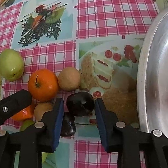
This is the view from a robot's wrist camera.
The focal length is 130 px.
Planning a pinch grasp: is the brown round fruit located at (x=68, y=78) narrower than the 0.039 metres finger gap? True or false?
true
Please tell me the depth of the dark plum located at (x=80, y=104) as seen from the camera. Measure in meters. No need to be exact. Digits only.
0.12
